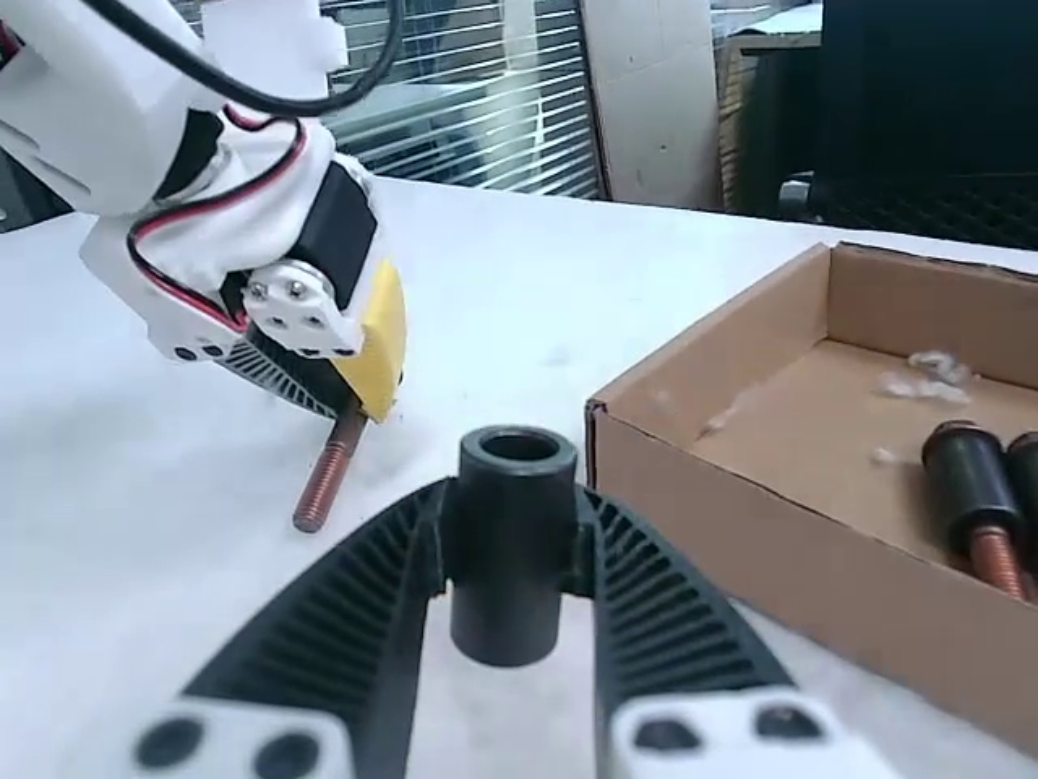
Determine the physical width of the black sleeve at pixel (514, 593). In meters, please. 0.022m
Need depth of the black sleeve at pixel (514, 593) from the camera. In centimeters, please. 12.0cm
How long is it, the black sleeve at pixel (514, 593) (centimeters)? 4.1cm
